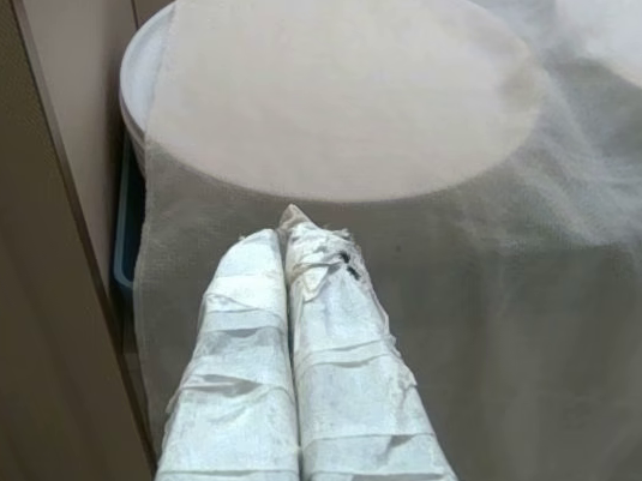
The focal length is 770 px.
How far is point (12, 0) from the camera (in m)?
0.299
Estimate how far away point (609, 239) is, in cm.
36.5
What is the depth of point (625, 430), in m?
0.452
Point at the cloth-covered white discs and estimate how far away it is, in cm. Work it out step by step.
Position in the image: (339, 79)
Opposite edges: (159, 71), (543, 99)
Apparent span = √((543 - 159)² + (99 - 71)²) = 385 px
Physical span ≈ 20.7 cm
Distance = focal length · physical span / apparent span = 770 · 20.7 / 385 = 41.4 cm
